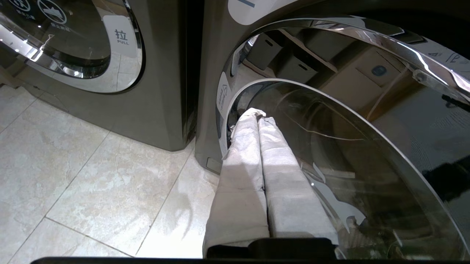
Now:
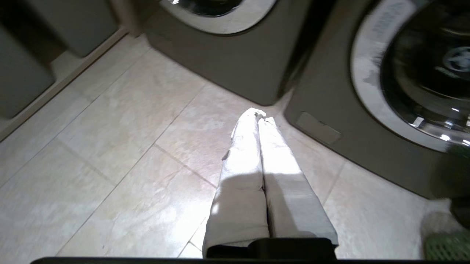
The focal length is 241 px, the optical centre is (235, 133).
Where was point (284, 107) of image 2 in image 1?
[194, 150]
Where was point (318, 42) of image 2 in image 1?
[200, 98]
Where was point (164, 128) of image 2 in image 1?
[58, 195]
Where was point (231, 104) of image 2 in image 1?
[137, 154]
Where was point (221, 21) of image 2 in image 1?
[99, 81]
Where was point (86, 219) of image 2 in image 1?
out of view
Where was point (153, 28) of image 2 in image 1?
[29, 82]
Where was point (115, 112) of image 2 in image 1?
out of view
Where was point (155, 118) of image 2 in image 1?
[46, 185]
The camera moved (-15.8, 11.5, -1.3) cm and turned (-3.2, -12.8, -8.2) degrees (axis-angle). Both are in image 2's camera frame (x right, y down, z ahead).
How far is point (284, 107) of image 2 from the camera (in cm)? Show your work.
Same point in image 1: (194, 150)
Lens distortion: small
Corrected for the turn = (194, 150) rotated by (3.2, 12.8, 8.2) degrees = (247, 134)
Shift in x = 247 − 284 = -37 px
Pixels from centre = 247 − 235 = 12 px
Depth = (focal length × move right − pixels from centre × move ahead) / shift = (241 × (-15.8) − 12 × (-1.3)) / (-37) = (-3807.8 − (-15.6)) / (-37) = -3792.2 / (-37) = 102.5 cm
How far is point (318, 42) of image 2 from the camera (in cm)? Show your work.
Same point in image 1: (200, 98)
Lens distortion: small
Corrected for the turn = (200, 98) rotated by (3.2, 12.8, 8.2) degrees = (260, 84)
Shift in x = 260 − 318 = -58 px
Pixels from centre = 260 − 235 = 25 px
Depth = (focal length × move right − pixels from centre × move ahead) / shift = (241 × (-15.8) − 25 × (-1.3)) / (-58) = (-3807.8 − (-32.5)) / (-58) = -3775.3 / (-58) = 65.1 cm
